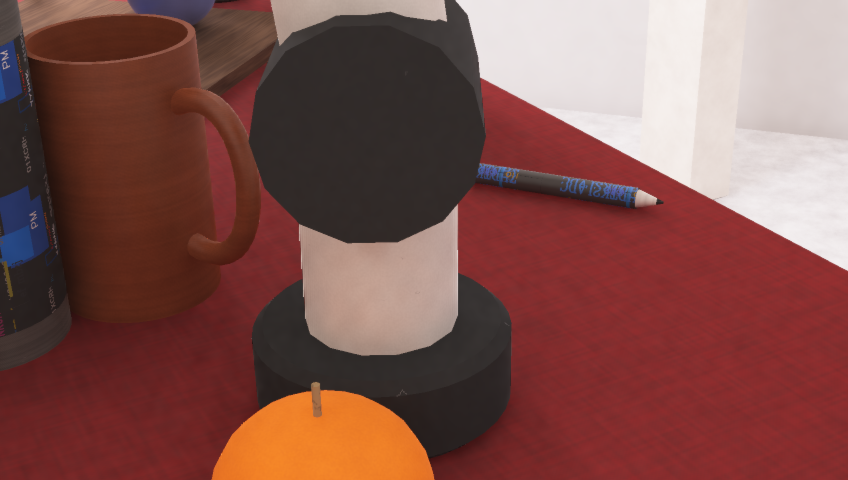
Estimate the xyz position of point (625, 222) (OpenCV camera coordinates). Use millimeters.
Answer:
(99, -9, 597)

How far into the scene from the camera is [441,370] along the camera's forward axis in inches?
16.29

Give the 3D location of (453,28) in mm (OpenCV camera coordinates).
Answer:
(10, -70, 399)

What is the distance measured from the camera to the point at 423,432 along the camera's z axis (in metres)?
0.416

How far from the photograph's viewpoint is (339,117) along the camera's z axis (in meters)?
0.372

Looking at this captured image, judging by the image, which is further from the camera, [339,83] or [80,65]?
[80,65]

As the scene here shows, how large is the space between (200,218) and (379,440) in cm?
20.7

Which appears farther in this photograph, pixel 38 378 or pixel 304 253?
pixel 38 378

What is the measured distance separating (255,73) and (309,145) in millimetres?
453

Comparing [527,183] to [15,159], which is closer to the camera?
[15,159]

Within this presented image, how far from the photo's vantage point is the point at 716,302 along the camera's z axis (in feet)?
1.717

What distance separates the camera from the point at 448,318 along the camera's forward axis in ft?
1.421

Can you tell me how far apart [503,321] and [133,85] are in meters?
0.171

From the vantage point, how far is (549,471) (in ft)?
1.376

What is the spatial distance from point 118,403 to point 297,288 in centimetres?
8.1

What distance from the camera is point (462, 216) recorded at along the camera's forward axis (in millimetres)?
606

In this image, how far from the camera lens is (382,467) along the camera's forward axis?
335 mm
